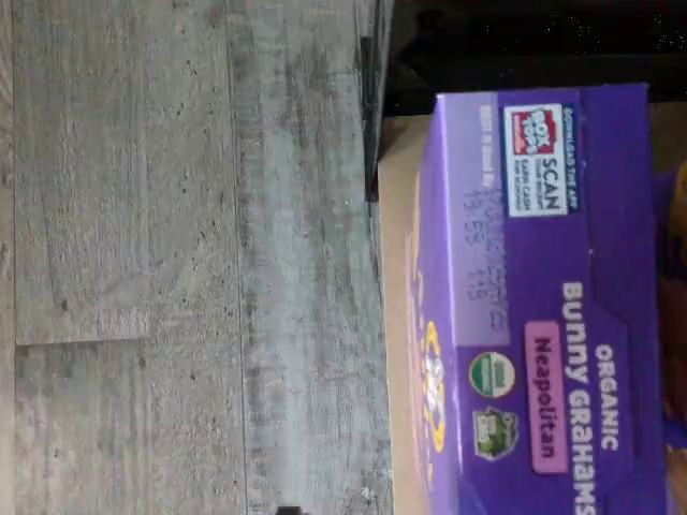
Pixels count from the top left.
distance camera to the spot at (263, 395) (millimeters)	407
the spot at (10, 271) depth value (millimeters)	414
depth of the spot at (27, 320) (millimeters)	410
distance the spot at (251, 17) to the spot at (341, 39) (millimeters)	62
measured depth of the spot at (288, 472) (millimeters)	402
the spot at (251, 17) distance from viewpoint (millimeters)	432
